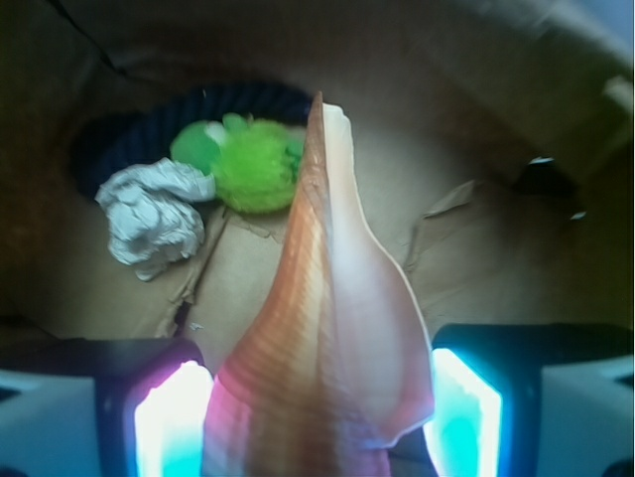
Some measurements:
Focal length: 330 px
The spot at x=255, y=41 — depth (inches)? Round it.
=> Looks like 7 inches.
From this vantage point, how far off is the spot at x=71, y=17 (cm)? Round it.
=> About 14 centimetres from the camera.
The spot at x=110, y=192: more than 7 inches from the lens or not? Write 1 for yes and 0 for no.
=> 0
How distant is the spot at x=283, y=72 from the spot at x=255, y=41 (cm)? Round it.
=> It comes to 2 centimetres.
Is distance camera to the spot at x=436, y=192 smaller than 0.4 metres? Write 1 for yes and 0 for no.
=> 1
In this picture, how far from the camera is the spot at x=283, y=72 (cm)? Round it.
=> I'd say 18 centimetres.
